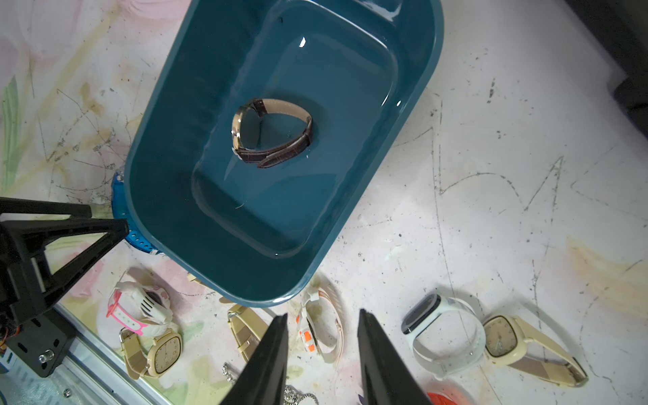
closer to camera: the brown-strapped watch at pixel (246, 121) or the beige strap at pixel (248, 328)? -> The brown-strapped watch
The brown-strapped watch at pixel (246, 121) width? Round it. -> 7 cm
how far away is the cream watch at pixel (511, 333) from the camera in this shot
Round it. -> 19 cm
